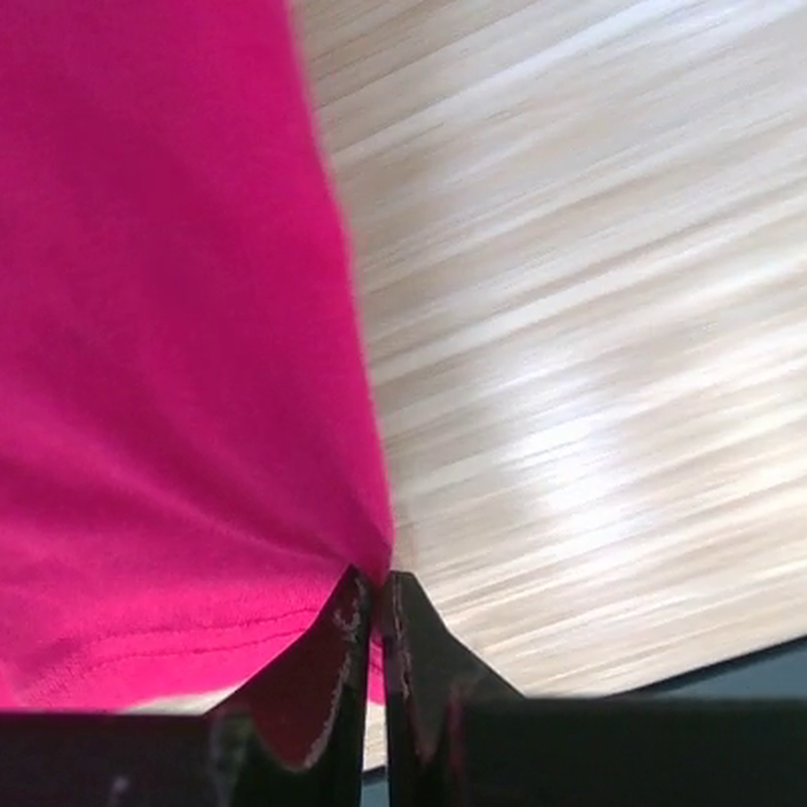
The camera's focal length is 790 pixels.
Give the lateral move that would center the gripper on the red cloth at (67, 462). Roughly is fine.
left by 2 in
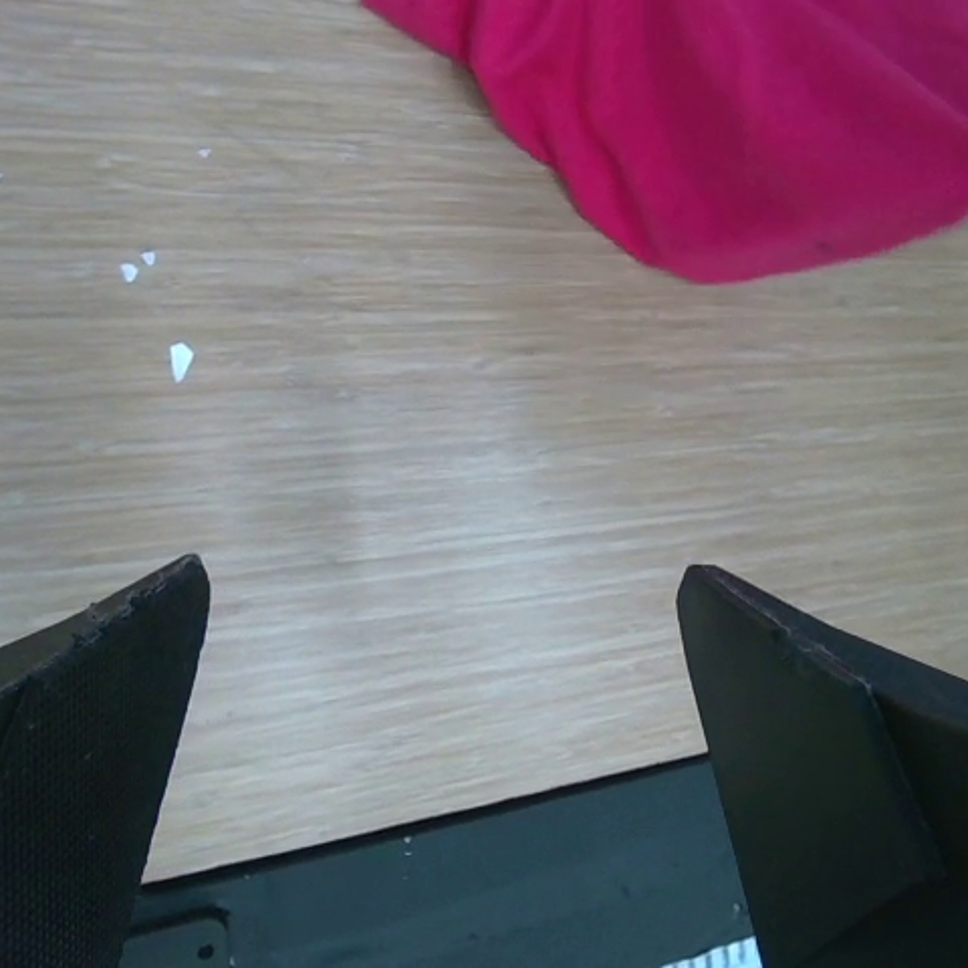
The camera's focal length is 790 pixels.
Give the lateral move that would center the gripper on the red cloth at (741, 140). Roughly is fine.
right by 5 in
